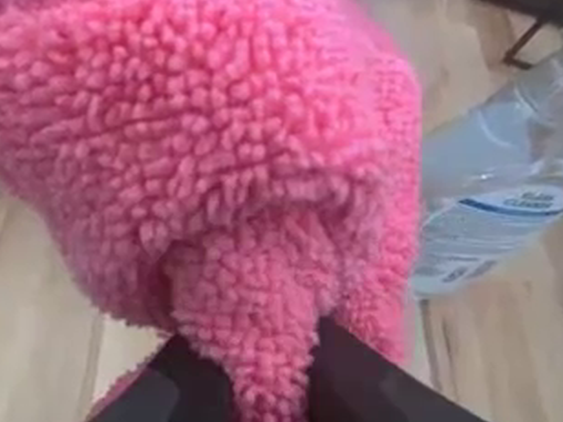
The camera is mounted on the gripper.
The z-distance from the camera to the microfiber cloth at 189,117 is 7.7 cm.
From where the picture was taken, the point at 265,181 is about 7.7 cm away.
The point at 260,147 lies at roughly 7.7 cm from the camera.
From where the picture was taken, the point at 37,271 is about 34.5 cm away.
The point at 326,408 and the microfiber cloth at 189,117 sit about 4.0 cm from each other.
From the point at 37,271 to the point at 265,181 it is 30.8 cm.
